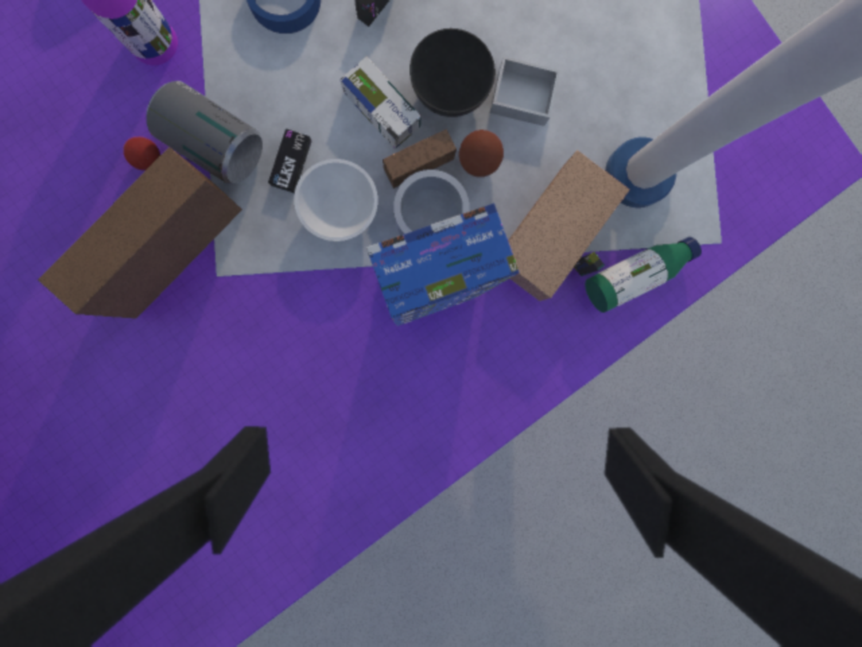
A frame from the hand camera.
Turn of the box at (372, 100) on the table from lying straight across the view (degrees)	47
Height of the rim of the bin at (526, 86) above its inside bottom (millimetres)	21
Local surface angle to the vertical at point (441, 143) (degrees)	90
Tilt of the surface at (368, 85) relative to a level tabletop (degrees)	0
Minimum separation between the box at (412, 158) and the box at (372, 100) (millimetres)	17
